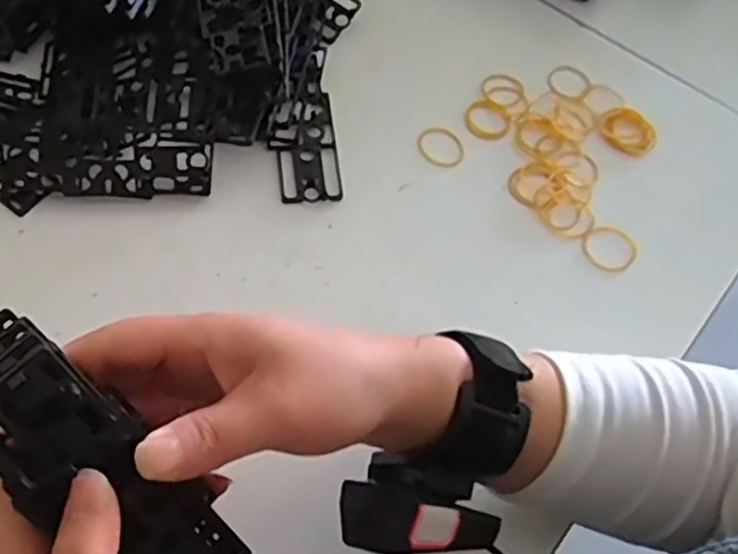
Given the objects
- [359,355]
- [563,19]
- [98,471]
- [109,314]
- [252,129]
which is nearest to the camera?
[98,471]

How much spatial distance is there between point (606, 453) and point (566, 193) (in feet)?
0.686

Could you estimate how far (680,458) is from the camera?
33.2cm

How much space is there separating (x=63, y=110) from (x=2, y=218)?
3.13 inches

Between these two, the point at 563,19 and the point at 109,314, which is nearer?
the point at 109,314

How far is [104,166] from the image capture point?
42.5 centimetres

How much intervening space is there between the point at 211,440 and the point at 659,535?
224 millimetres

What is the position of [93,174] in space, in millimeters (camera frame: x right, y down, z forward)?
(-168, -62, 425)

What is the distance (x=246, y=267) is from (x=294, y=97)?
5.11 inches

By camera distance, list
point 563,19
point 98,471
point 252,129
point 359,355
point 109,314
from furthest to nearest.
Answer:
point 563,19
point 252,129
point 109,314
point 359,355
point 98,471

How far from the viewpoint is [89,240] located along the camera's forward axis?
412mm

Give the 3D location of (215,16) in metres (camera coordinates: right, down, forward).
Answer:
(-0.101, -0.166, 0.466)

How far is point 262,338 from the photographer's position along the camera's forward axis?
251 mm

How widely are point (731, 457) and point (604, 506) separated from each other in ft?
0.185

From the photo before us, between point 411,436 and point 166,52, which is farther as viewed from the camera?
point 166,52

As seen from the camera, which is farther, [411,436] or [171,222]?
[171,222]

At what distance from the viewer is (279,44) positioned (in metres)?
0.454

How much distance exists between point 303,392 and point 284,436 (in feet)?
0.054

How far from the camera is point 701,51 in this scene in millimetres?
663

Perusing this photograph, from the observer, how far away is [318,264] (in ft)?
1.433

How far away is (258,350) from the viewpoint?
0.821 feet

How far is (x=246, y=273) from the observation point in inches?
16.60

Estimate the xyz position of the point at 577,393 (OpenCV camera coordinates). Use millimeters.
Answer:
(86, 50, 319)
